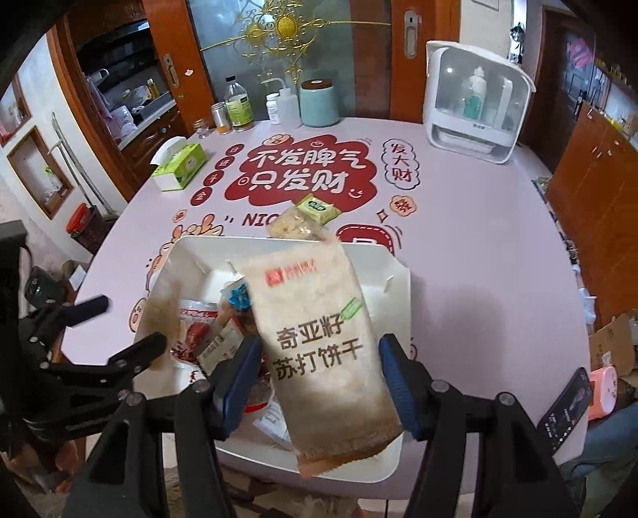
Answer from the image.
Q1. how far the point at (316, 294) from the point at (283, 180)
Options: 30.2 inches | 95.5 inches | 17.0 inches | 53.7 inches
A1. 17.0 inches

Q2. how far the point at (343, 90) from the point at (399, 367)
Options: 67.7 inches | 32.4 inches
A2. 32.4 inches

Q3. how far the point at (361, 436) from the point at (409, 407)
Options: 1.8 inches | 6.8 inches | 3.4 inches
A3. 1.8 inches

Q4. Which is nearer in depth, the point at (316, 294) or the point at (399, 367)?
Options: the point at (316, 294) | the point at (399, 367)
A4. the point at (399, 367)

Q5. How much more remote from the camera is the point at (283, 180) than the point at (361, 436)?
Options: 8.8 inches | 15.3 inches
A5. 15.3 inches

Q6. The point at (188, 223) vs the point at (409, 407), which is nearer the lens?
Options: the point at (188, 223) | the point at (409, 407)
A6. the point at (409, 407)

